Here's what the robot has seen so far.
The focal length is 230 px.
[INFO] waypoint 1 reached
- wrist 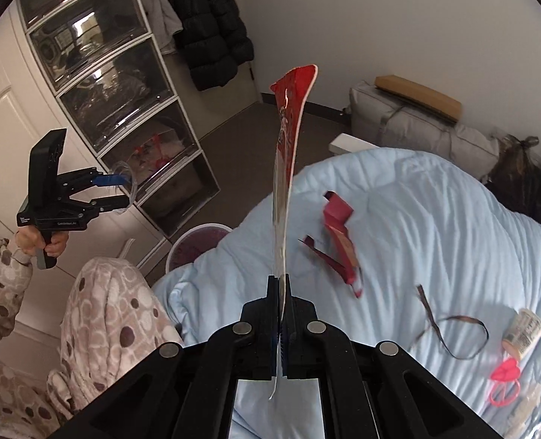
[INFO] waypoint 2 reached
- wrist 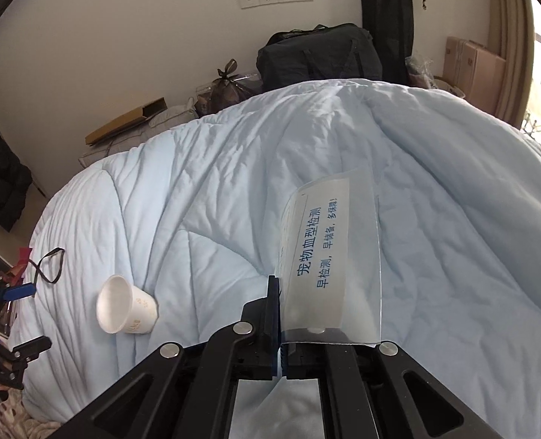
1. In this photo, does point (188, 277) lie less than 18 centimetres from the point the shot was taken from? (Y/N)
N
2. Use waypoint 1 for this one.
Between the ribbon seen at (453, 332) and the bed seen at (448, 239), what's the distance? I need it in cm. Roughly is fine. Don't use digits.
thirteen centimetres
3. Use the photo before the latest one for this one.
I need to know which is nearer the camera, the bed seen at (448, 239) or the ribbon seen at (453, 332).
the ribbon
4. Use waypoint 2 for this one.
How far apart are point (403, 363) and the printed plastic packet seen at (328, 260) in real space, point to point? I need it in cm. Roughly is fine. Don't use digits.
five centimetres
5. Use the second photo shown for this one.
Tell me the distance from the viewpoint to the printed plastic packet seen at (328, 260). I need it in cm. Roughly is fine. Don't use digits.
nine centimetres
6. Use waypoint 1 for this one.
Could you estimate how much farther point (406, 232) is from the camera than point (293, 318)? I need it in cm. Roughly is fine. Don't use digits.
twenty-one centimetres
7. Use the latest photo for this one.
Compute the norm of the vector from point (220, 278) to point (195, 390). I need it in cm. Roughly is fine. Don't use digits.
nineteen centimetres
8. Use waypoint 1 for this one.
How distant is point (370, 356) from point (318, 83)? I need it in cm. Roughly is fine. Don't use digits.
one hundred forty-seven centimetres
